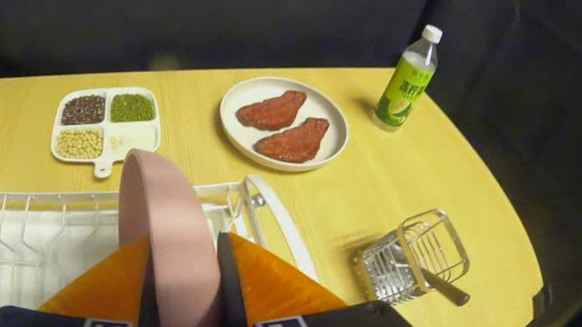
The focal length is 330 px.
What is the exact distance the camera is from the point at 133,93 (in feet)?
1.43

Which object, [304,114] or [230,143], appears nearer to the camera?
[230,143]

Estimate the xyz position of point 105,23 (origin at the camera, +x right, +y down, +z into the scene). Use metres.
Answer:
(-0.299, -0.264, 0.426)

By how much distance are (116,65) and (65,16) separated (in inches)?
5.88

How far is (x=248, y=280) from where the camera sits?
0.365 ft

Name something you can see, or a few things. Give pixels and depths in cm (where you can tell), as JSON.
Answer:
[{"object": "basket", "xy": [412, 258], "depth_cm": 29.7}, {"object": "table", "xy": [394, 194], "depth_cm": 46.9}, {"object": "pink plate", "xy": [171, 234]}]

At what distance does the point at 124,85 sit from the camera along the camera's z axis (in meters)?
0.46

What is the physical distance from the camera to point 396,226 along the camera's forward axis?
16.97 inches

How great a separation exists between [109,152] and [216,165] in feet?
0.45

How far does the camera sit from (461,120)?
37.12 inches

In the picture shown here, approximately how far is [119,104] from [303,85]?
30.4 centimetres

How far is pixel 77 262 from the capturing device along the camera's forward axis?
0.27 meters

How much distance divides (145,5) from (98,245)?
1.426 ft

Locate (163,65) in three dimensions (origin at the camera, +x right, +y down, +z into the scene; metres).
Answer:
(-0.240, -0.214, 0.558)

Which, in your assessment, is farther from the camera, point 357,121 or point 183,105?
point 357,121

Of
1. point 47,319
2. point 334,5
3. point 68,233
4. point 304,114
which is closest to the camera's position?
point 47,319

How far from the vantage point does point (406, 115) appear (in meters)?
0.55

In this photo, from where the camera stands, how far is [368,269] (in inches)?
13.89
